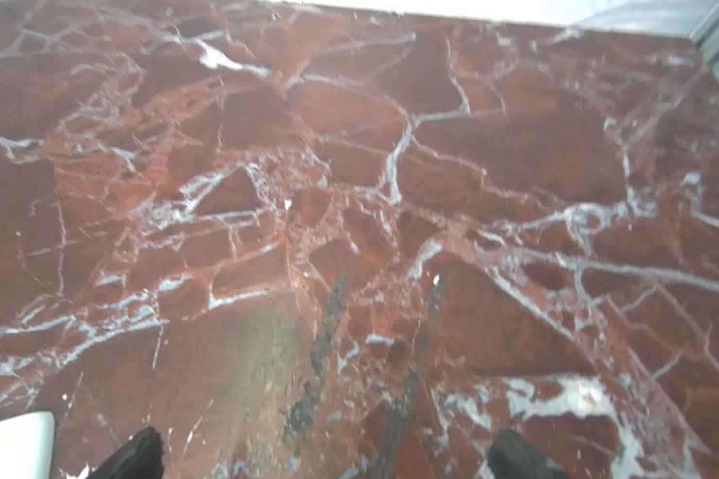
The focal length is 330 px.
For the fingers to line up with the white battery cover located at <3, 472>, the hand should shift 14 cm to the left.
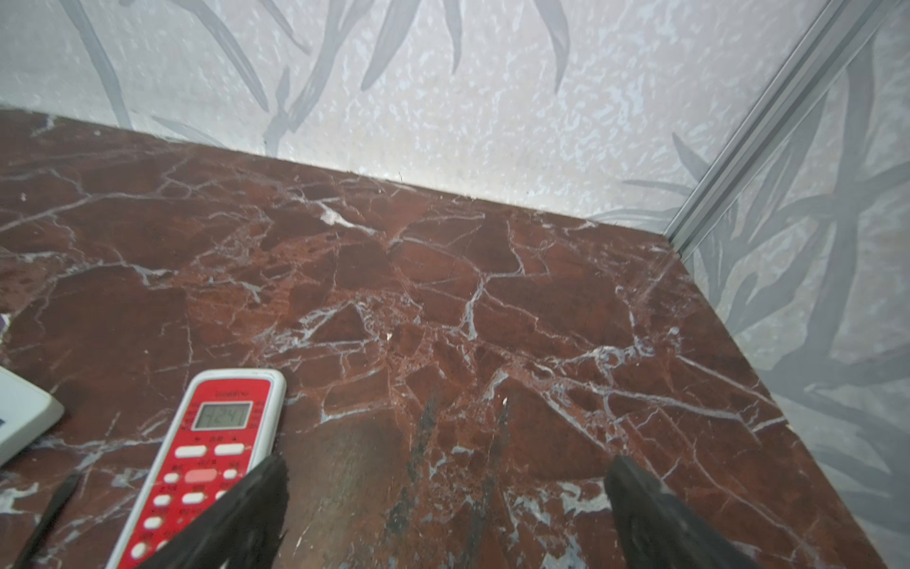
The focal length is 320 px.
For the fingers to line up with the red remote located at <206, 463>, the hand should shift 12 cm to the left.
